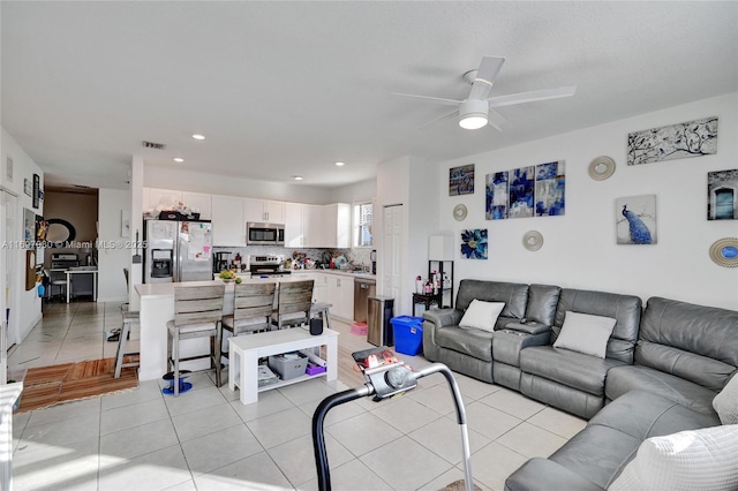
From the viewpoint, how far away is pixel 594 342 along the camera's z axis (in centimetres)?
306

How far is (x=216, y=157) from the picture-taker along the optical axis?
16.6ft

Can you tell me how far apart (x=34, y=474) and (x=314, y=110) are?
3282 mm

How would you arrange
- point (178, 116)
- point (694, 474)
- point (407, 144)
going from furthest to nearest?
point (407, 144)
point (178, 116)
point (694, 474)

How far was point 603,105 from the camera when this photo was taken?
3068 mm

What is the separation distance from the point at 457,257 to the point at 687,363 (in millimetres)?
2737

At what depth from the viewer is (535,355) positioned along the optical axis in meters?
3.17

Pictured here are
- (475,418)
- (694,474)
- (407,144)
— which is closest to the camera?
(694,474)

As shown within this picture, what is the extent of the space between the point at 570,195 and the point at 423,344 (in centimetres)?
241

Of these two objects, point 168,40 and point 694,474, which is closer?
point 694,474

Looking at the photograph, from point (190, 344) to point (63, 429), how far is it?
4.26 feet

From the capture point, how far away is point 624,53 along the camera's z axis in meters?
2.26

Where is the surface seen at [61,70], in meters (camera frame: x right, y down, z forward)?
(-2.27, -1.29, 2.56)

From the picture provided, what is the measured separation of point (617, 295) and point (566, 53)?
7.41 ft

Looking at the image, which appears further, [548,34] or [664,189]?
[664,189]

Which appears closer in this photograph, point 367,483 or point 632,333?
point 367,483

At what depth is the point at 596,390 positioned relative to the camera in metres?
2.74

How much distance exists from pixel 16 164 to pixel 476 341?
19.9 feet

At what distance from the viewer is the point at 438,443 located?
99.9 inches

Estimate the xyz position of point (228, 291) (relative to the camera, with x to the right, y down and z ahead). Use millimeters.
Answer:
(-1623, 528, 4027)

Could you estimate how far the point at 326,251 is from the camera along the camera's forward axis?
25.6 feet

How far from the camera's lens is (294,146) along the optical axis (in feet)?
14.7

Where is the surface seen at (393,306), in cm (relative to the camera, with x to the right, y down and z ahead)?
(36, 87, 500)
